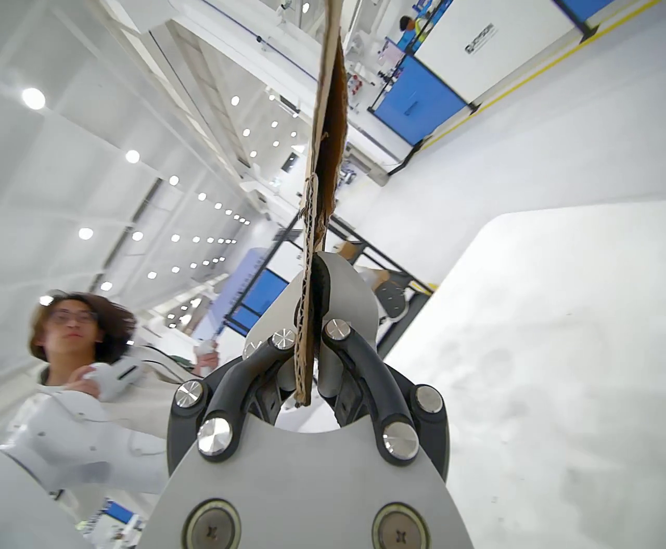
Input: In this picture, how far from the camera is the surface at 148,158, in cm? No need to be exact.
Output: 369cm
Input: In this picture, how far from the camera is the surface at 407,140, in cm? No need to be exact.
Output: 438cm
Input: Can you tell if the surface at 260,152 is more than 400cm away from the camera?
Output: Yep
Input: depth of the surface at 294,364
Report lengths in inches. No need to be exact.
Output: 3in
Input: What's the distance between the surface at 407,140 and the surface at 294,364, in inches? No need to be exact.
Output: 203in
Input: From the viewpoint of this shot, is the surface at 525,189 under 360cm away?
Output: Yep
